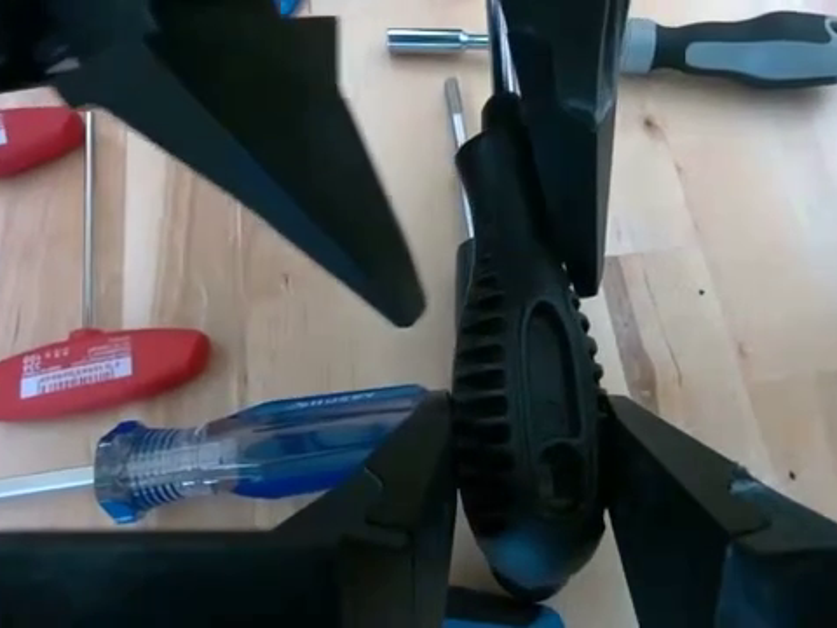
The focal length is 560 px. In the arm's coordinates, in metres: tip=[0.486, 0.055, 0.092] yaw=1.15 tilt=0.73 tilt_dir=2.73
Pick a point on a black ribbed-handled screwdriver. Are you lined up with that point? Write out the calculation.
Black ribbed-handled screwdriver: pixel (518, 410)
Spot straight below the gripper: (533, 410)
Error right in the image ~ -0.004 m
Error up in the image ~ -0.005 m
Image right, in the arm's axes = (cos(yaw), sin(yaw)) = (cos(1.15), sin(1.15)) = (0.408, 0.913)
Image up, in the arm's axes = (-sin(yaw), cos(yaw)) = (-0.913, 0.408)
Move = error right * image right + error up * image up = -0.004 * (0.408, 0.913) + (-0.005) * (-0.913, 0.408) = (0.003, -0.006) m
Target = tip + move = (0.486, 0.055) + (0.003, -0.006) = (0.489, 0.049) m
Distance to move = sqrt(0.003**2 + (-0.006)**2) = 0.007 m
Lined up (within 0.02 m)? 0.007 < 0.02, so yes
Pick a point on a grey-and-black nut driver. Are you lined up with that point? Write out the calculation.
Grey-and-black nut driver: pixel (738, 49)
Spot straight below the gripper: (533, 410)
Error right in the image ~ 0.094 m
Error up in the image ~ 0.162 m
Image right, in the arm's axes = (cos(yaw), sin(yaw)) = (cos(1.15), sin(1.15)) = (0.408, 0.913)
Image up, in the arm's axes = (-sin(yaw), cos(yaw)) = (-0.913, 0.408)
Move = error right * image right + error up * image up = 0.094 * (0.408, 0.913) + 0.162 * (-0.913, 0.408) = (-0.110, 0.152) m
Target = tip + move = (0.486, 0.055) + (-0.110, 0.152) = (0.376, 0.207) m
Distance to move = sqrt((-0.110)**2 + 0.152**2) = 0.188 m
Lined up (within 0.02 m)? 0.188 >= 0.02, so no
